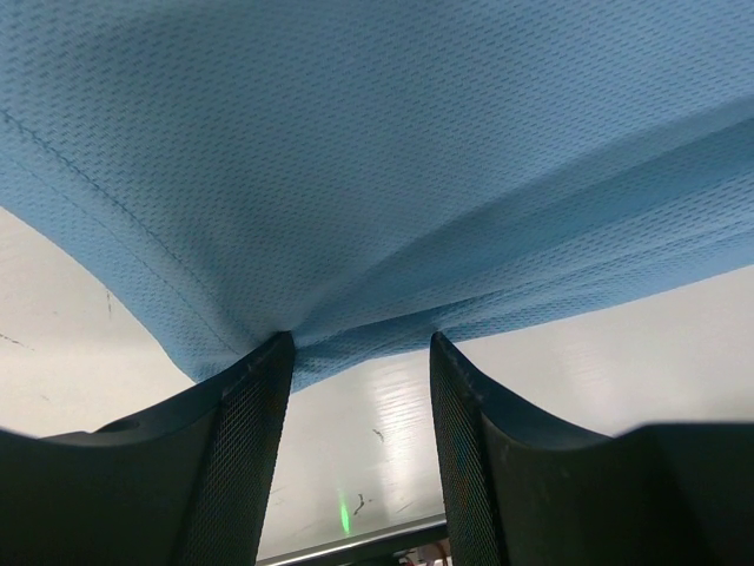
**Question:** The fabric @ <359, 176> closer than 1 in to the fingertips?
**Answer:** No

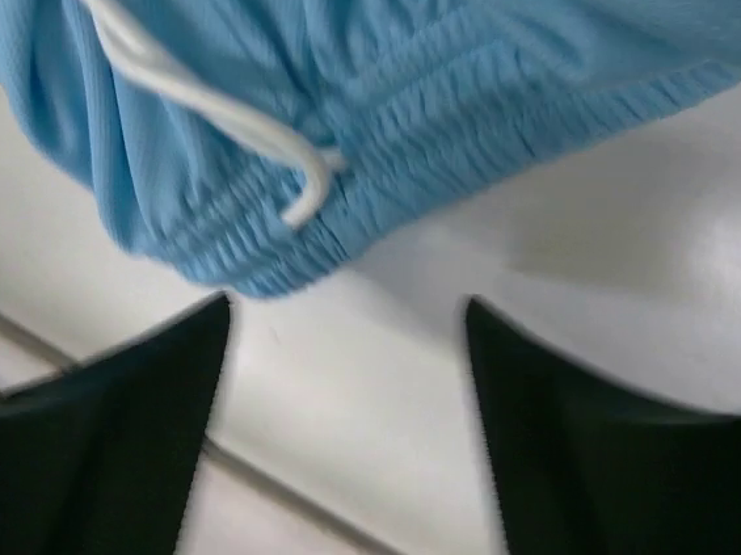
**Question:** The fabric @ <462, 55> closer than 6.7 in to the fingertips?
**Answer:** Yes

